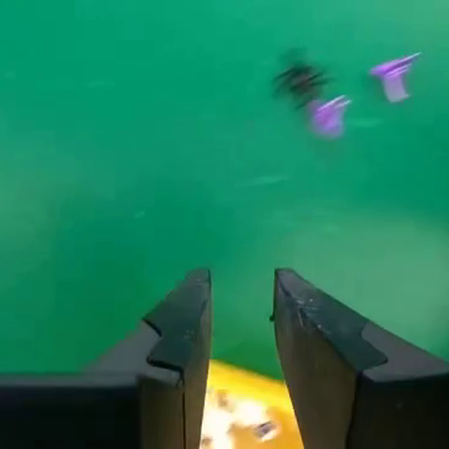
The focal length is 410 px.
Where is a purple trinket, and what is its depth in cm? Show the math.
Location: (393, 69)
Edges: (395, 60), (405, 98)
Apparent size = √((405 - 395)² + (98 - 60)²) = 39 px
True size ≈ 2.2 cm
Depth = focal length × true size / apparent size = 410 × 2.2 / 39 = 23.1 cm
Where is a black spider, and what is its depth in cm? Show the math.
Location: (302, 81)
Edges: (284, 71), (320, 96)
Apparent size = √((320 - 284)² + (96 - 71)²) = 44 px
True size ≈ 2.4 cm
Depth = focal length × true size / apparent size = 410 × 2.4 / 44 = 22.4 cm
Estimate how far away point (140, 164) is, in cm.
21.4
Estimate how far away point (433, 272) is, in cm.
23.9
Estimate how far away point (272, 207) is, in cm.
22.4
